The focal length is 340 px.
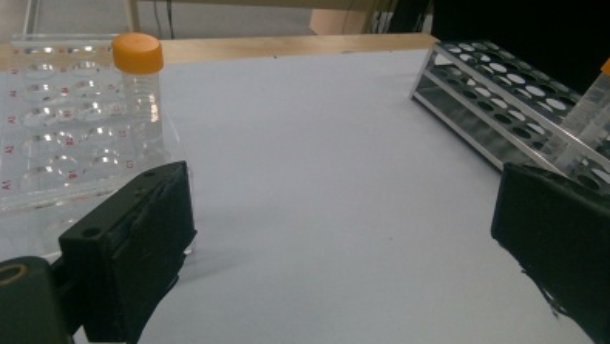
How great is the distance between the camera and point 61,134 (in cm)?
17.1

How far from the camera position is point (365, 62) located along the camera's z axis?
1.543ft

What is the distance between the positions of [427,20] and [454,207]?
1473mm

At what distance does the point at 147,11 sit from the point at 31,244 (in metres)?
1.542

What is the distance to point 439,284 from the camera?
0.234 m

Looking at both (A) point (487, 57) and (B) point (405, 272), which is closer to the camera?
(B) point (405, 272)

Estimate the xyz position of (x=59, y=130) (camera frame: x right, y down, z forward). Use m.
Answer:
(-0.127, -0.022, 0.173)

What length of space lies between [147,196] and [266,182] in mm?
197

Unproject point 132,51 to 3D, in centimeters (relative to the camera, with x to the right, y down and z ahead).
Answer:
(-7.6, -5.3, 14.6)

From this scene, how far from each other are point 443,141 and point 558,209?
0.309 m

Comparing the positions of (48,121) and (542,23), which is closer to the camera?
(48,121)

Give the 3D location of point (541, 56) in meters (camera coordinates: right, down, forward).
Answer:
(0.737, -0.361, 1.031)

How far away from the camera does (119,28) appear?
179.0 centimetres

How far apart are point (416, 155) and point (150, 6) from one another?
1.485m

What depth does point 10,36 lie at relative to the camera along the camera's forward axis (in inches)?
60.08

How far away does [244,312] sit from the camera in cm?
19.4

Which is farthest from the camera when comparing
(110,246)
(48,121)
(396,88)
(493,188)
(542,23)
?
(542,23)

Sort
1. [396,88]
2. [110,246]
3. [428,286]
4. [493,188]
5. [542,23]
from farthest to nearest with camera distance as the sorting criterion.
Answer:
[542,23], [396,88], [493,188], [428,286], [110,246]

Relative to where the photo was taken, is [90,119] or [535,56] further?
[535,56]

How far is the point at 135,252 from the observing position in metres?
0.066

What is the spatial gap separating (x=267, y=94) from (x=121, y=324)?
0.320 m

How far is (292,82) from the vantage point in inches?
15.42

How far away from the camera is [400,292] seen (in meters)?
0.223
